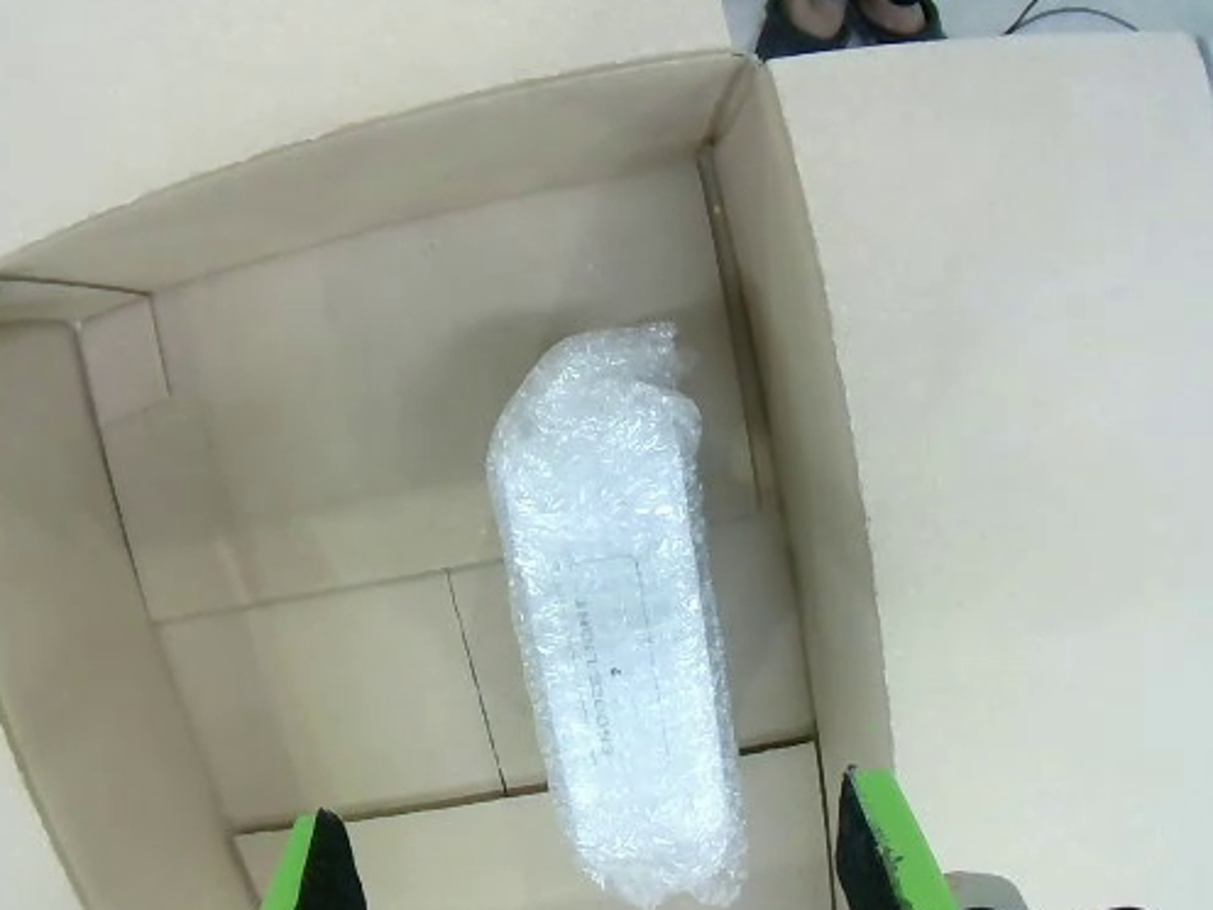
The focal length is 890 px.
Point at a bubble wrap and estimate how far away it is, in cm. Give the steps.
Location: (593, 478)
Endpoints: (516, 632), (715, 611)
Size in pixels = √((715 - 516)² + (632 - 611)²) = 200 px
True size ≈ 5.5 cm
Distance = focal length · true size / size in pixels = 890 · 5.5 / 200 = 24.5 cm
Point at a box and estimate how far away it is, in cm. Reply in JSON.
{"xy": [143, 558], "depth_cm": 32.7}
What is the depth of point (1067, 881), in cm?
22.2
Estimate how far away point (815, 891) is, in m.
0.34
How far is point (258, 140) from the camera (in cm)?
18.7
